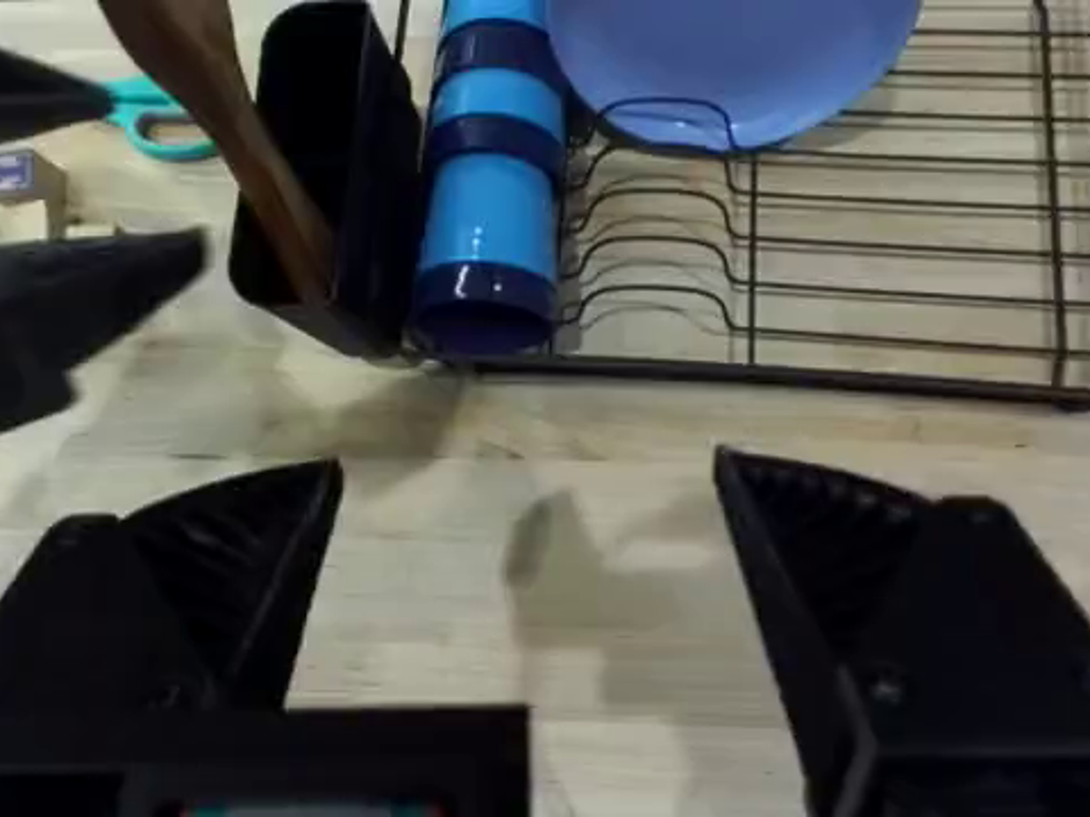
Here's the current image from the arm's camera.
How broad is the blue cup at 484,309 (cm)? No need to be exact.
7 centimeters
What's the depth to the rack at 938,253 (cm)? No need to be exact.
46 centimeters
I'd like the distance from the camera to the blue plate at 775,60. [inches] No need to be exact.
17 inches
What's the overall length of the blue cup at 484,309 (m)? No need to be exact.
0.10 meters
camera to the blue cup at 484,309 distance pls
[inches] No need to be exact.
17 inches
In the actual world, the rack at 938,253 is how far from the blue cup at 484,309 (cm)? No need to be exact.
26 centimeters
